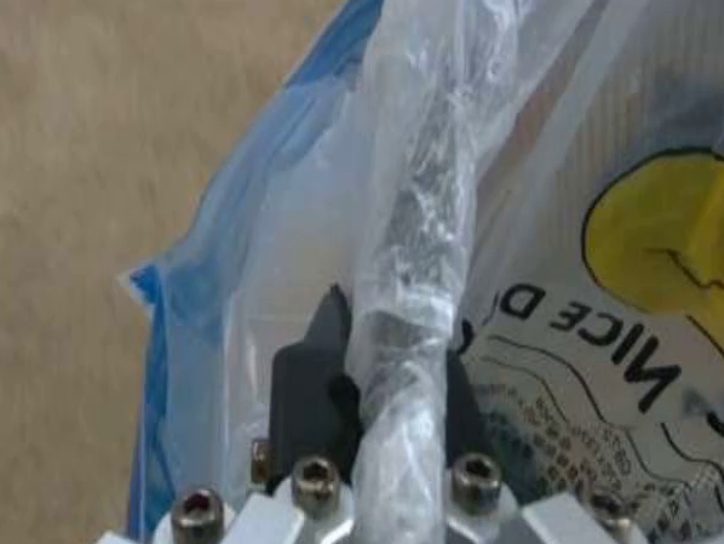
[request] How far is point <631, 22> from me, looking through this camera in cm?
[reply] Depth: 16.9cm.
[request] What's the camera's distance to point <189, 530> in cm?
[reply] Roughly 9.0cm from the viewpoint.
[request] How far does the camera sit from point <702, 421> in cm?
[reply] Around 23.9cm.
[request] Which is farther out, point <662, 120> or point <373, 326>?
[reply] Point <662, 120> is the farther one.
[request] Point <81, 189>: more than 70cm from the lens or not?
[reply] No
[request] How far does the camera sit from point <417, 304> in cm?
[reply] Its depth is about 11.3cm.
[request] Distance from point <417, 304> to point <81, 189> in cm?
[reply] Estimated: 46.3cm.
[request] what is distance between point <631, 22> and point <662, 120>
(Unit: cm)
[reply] Just about 2.9cm.
